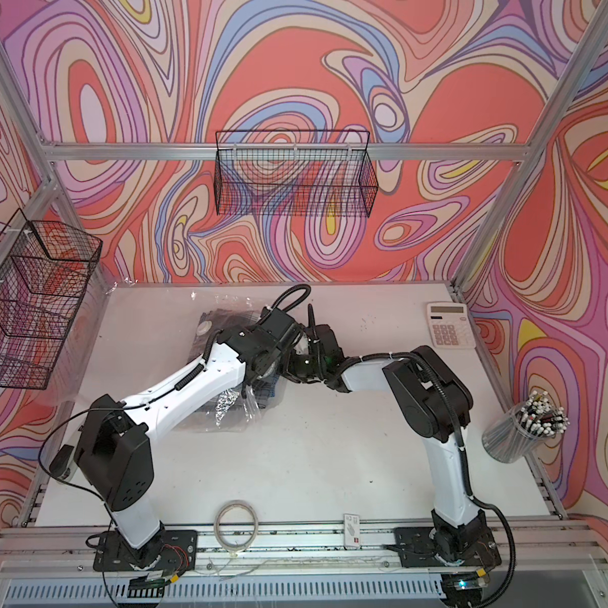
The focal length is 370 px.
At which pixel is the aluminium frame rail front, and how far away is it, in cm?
(348, 566), 73.1 cm
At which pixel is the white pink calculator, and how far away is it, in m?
(449, 323), 1.092 m
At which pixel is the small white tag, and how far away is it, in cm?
(350, 523), 76.9 cm
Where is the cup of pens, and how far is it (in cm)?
(528, 423), 74.2 cm
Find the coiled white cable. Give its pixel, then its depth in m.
(232, 548), 0.740 m
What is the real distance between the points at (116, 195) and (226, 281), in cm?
41.9
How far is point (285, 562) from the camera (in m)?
0.740
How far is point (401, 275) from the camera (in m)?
1.253
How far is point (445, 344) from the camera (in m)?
1.067
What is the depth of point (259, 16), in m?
0.739
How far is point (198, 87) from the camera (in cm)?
82.9
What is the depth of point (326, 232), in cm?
112.1
